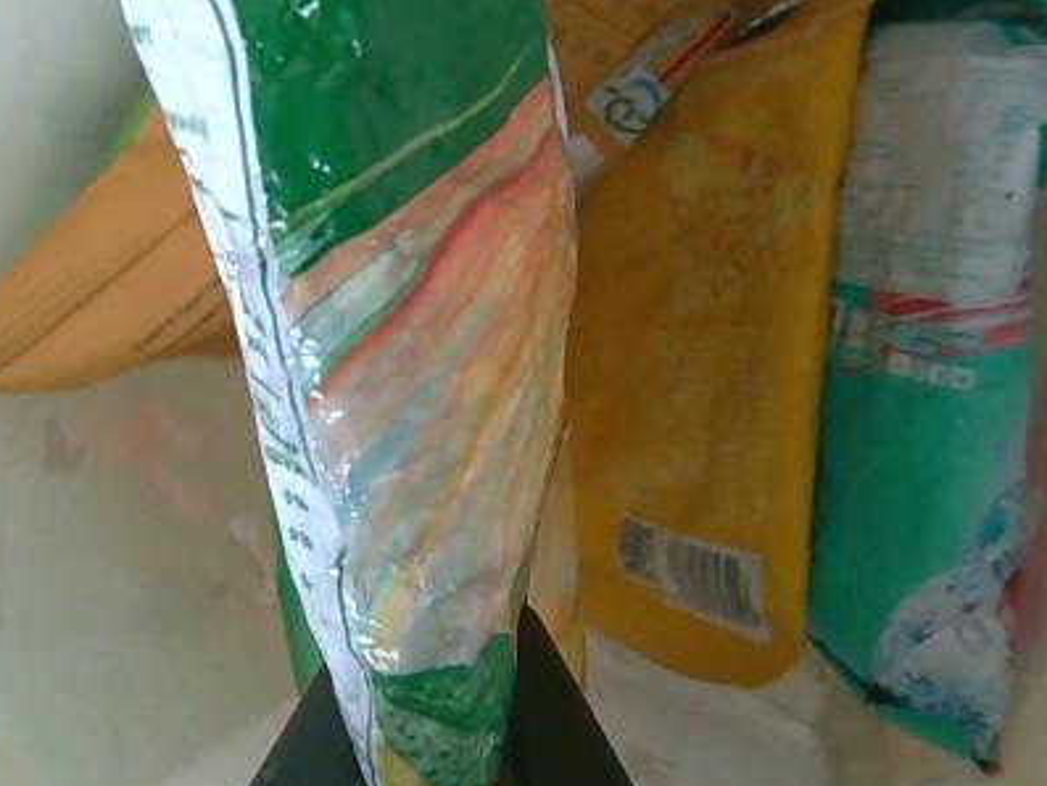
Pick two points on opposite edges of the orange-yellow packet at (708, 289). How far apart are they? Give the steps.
Real size ≈ 13.8 cm
Endpoints: (665, 664), (736, 48)
Size in the image = √((736 − 665)² + (664 − 48)²) = 620 px
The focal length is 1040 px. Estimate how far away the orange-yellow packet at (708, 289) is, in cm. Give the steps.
Distance from the camera = focal length × real size / size in the image = 1040 × 13.8 / 620 = 23.1 cm
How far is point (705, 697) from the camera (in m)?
0.265
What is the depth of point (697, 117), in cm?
23.2
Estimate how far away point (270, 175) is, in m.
0.056
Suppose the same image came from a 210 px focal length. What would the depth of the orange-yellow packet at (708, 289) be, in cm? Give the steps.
Distance from the camera = focal length × real size / size in the image = 210 × 13.8 / 620 = 4.7 cm
